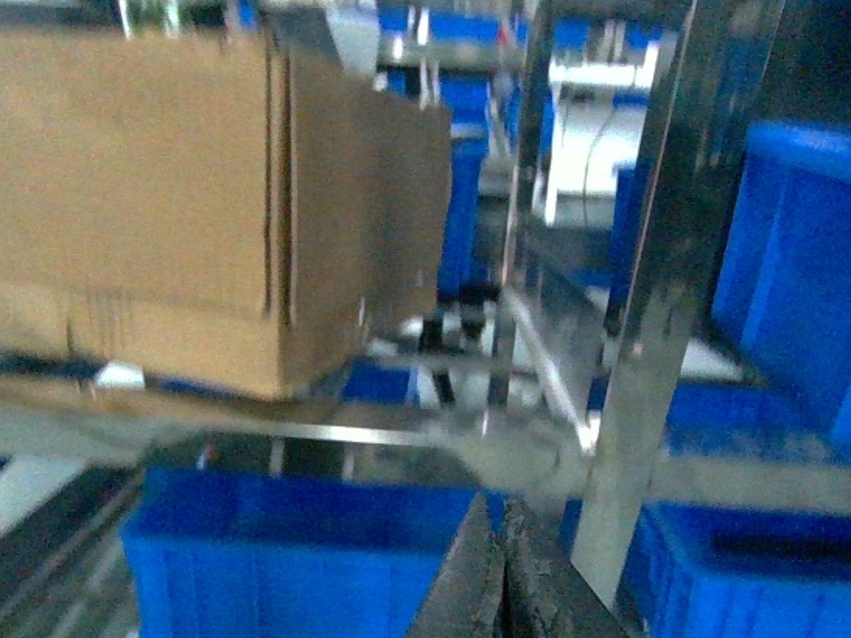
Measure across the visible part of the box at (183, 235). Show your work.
Physical size: about 19.4 cm
Endpoints: (178, 375), (192, 36)
Size in pixels = sqrt((192 - 178)^2 + (375 - 36)^2) = 339 px
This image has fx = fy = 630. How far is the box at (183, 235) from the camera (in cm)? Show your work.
Depth = focal length * physical size / size in pixels = 630 * 19.4 / 339 = 36.1 cm
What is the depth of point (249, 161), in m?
0.333
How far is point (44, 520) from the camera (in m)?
0.912
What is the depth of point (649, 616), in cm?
72.7
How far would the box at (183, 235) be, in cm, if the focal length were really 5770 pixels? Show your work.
Depth = focal length * physical size / size in pixels = 5770 * 19.4 / 339 = 330.2 cm
